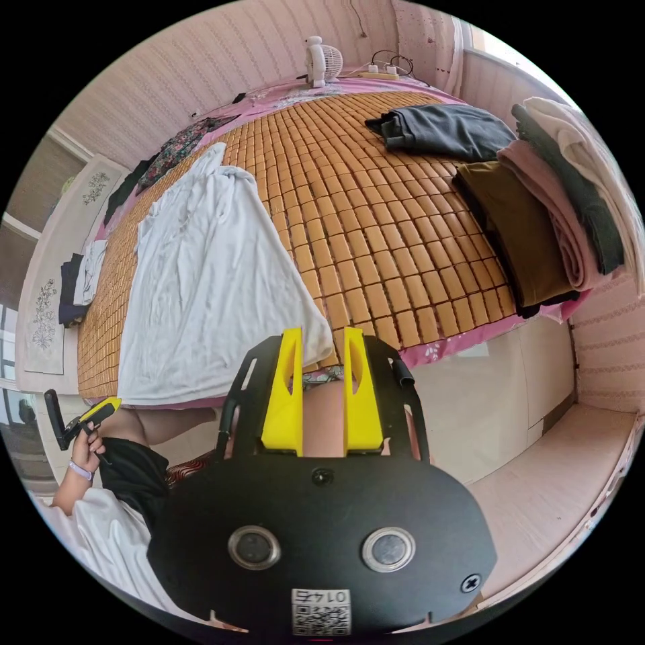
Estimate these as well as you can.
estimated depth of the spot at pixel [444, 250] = 7.5 inches.
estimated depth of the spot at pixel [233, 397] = 2.8 inches.
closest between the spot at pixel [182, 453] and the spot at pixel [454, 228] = The spot at pixel [454, 228].
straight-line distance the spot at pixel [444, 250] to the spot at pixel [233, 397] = 10.0 inches.
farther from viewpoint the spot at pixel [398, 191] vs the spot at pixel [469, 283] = The spot at pixel [398, 191].
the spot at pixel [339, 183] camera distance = 9.1 inches.
